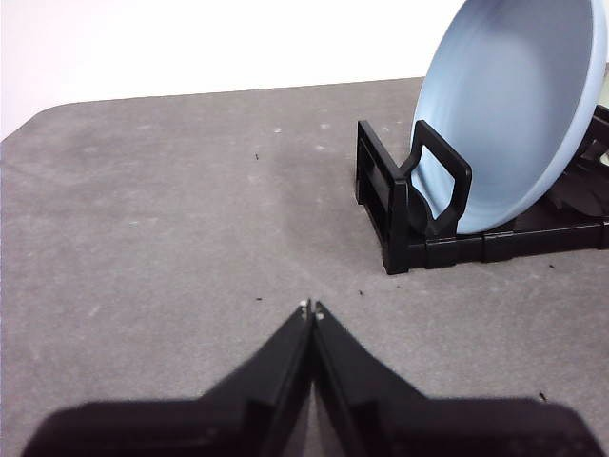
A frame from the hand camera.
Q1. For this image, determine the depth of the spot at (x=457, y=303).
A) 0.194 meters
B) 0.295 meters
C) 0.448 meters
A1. B)

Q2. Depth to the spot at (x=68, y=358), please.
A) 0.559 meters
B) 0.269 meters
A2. B)

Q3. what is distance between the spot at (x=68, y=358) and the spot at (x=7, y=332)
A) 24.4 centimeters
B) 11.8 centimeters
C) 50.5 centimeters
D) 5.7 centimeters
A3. D)

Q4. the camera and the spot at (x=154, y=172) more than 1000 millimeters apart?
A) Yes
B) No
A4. B)

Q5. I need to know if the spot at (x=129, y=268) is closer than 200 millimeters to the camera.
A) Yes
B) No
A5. B)

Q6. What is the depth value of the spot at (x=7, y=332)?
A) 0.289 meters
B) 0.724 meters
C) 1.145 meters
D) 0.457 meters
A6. A)

